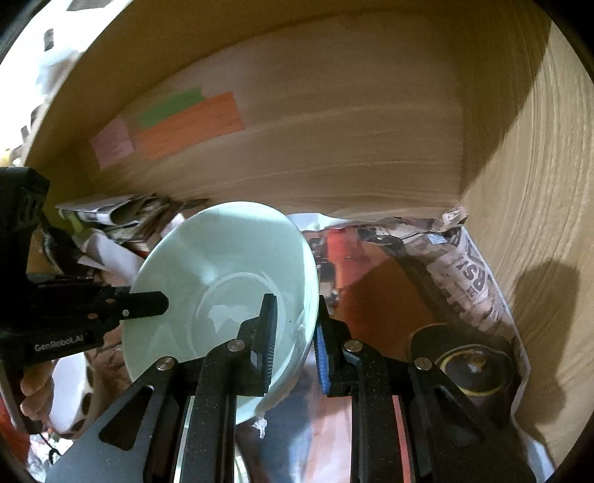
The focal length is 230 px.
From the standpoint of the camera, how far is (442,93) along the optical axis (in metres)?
0.192

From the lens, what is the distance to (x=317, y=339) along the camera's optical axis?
0.311ft

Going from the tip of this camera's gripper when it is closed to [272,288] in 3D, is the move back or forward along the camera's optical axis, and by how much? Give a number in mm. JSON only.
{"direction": "forward", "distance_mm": 28}

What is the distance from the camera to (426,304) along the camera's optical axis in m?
0.230

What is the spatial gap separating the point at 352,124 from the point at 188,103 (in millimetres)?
242

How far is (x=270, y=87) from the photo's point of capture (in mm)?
245

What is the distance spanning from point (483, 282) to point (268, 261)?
0.876ft

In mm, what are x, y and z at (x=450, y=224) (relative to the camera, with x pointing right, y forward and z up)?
(239, 283, 34)

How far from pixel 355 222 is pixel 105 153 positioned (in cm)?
53.1

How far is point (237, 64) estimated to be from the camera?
225mm

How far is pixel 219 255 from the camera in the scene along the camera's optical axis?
176mm

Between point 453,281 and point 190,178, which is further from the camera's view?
point 190,178

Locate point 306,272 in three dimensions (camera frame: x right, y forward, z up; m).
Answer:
(0.008, 0.117, -0.013)

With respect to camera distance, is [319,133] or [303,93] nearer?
[303,93]

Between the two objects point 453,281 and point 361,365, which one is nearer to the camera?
point 361,365

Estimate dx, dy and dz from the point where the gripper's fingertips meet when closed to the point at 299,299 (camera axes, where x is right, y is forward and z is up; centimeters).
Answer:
(0.4, 0.7, 0.5)

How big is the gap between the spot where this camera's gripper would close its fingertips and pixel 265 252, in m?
0.048

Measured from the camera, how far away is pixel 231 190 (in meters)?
0.365

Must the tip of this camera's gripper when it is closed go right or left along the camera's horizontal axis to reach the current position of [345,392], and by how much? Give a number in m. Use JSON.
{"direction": "right", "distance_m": 0.018}

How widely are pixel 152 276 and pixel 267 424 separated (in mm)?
171

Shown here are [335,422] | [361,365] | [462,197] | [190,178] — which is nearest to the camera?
[361,365]

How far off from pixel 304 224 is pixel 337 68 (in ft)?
0.810

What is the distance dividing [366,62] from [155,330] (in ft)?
1.147

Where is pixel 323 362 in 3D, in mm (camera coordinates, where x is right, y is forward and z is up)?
(12, 77, -43)

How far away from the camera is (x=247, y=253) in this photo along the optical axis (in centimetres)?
16.9

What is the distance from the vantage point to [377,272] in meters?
0.294

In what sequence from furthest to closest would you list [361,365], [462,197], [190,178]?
[190,178]
[462,197]
[361,365]
